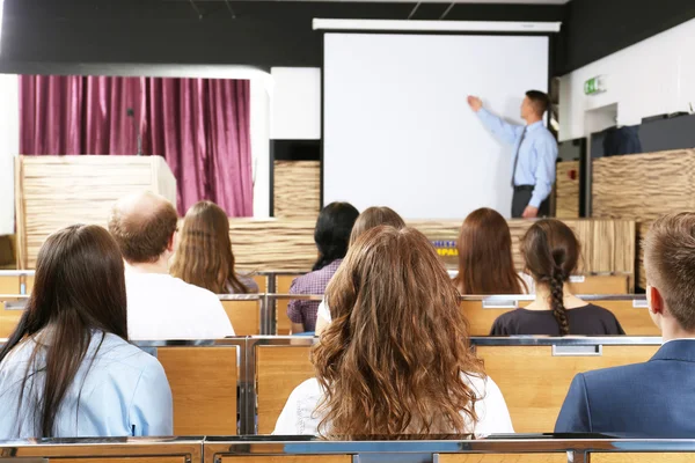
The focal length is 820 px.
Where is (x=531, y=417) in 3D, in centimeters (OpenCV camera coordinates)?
(49, 50, 219)

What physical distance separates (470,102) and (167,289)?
5572 millimetres

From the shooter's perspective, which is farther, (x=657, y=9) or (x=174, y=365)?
(x=657, y=9)

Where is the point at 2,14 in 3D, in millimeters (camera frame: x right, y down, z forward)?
(-3117, -1964, 7418)

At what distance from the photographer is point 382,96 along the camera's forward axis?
302 inches

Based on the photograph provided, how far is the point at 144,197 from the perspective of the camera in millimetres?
2637

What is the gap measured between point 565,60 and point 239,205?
4.74m

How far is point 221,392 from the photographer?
84.4 inches

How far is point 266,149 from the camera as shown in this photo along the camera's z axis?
9906 mm

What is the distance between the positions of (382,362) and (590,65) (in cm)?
689

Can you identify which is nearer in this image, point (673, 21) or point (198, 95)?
point (673, 21)

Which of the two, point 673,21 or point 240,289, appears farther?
point 673,21

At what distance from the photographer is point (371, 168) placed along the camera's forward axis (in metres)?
7.65

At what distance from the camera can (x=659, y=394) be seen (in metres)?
1.40

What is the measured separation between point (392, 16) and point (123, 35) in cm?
256

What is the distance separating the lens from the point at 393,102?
7.67 metres

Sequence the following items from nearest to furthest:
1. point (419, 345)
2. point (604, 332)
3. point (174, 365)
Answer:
point (419, 345) < point (174, 365) < point (604, 332)

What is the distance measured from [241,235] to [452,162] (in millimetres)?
2560

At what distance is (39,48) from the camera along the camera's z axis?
7594 mm

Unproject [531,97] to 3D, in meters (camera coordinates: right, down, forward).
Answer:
(1.62, -1.18, 7.21)

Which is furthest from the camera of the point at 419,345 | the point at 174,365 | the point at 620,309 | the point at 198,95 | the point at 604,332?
the point at 198,95

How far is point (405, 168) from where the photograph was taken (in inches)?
302

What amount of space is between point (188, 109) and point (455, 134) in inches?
171
